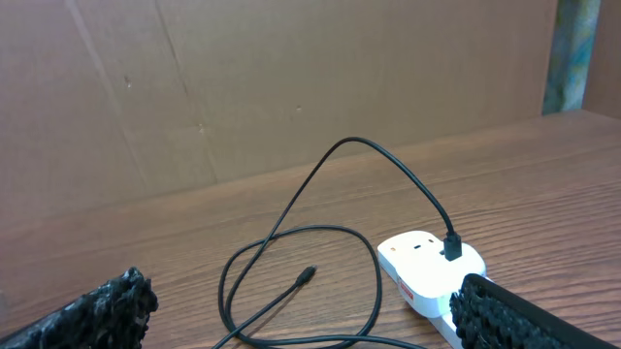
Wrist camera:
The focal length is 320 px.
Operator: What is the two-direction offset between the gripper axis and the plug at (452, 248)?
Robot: The in-plane displacement from the gripper axis to the plug at (452, 248) amounts to 11.6 centimeters to the right and 8.9 centimeters down.
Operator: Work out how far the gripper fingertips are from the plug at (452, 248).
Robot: Roughly 19.9 centimeters.
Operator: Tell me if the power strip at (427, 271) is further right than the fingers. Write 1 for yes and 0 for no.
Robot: 1
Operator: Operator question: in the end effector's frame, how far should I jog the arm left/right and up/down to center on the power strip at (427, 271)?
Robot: Go 9.7 centimeters to the right and 10.9 centimeters down.
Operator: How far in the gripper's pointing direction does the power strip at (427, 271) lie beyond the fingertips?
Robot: Looks like 12.9 centimeters.
